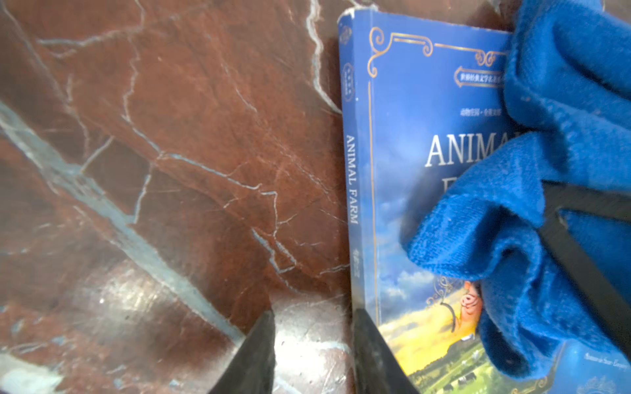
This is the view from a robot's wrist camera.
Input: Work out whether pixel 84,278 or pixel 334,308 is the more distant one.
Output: pixel 334,308
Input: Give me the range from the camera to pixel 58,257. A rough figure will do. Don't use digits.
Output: seven centimetres
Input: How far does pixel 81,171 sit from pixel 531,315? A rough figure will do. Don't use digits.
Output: nineteen centimetres
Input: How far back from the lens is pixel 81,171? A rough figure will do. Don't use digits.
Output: seven centimetres
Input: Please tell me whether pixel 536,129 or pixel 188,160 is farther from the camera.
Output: pixel 536,129
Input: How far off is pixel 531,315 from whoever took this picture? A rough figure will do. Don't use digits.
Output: ten centimetres
